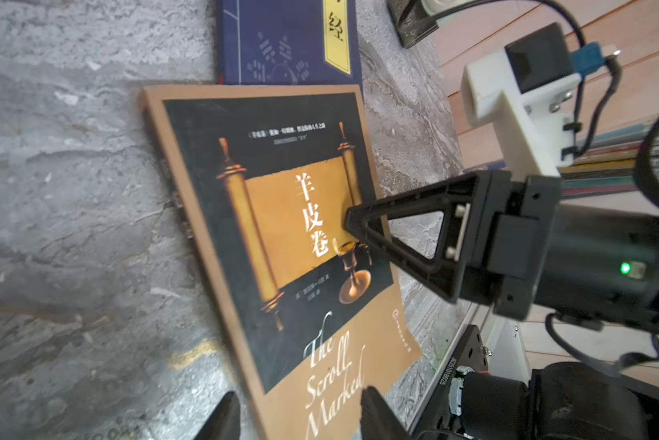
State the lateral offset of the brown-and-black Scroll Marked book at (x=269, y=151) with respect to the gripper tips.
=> Close to 1.8 centimetres to the left.
